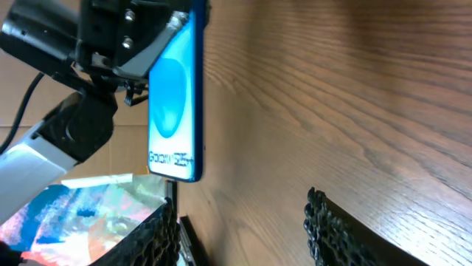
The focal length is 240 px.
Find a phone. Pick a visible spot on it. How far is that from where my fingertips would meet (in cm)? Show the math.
Where the fingertips would meet: at (233, 219), depth ≈ 9.5 cm
Phone: at (175, 74), depth ≈ 15.5 cm
Forward = object depth - fingertip depth = 15.5 - 9.5 = 6.0 cm
Right of the fingertips ≈ -3.7 cm
Down from the fingertips ≈ -7.2 cm
Total distance = √(forward² + right² + down²) = √(6.0² + (-3.7)² + (-7.2)²) = 10.1 cm
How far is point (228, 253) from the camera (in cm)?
44.8
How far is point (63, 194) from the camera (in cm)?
86.9
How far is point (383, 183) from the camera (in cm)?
19.8
